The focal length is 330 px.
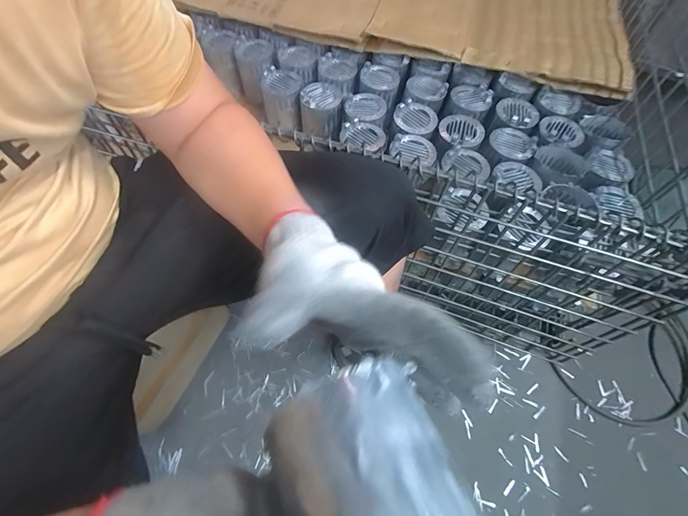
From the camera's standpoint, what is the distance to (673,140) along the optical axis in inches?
19.97

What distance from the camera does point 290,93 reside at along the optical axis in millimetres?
692

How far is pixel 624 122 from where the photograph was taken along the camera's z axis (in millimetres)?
638

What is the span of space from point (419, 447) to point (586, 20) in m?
1.035

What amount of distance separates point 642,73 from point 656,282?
478 millimetres

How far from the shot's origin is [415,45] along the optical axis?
70.8 centimetres

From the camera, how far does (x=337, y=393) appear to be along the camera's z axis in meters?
0.163

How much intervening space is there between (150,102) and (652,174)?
73.1cm

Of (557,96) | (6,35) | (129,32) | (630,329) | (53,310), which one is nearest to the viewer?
(6,35)

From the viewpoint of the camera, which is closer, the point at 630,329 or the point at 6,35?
the point at 6,35

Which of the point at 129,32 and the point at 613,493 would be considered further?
the point at 613,493

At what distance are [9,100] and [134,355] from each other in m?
0.282

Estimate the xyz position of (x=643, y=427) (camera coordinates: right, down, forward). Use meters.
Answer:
(0.623, 0.353, 0.680)

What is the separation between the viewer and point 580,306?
1.867 feet

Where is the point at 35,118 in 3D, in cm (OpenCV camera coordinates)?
(-21.1, -9.5, 22.4)

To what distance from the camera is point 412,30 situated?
754 mm

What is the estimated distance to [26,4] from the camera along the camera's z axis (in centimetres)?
18.1

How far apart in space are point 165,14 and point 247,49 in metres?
0.554

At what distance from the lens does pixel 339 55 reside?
747 mm

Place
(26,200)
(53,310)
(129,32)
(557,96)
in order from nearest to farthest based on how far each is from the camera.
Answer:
(129,32) < (26,200) < (53,310) < (557,96)

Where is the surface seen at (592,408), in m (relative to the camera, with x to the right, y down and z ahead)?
(0.537, 0.326, 0.707)

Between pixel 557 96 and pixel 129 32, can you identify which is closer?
pixel 129 32

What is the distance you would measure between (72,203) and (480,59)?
76.9cm
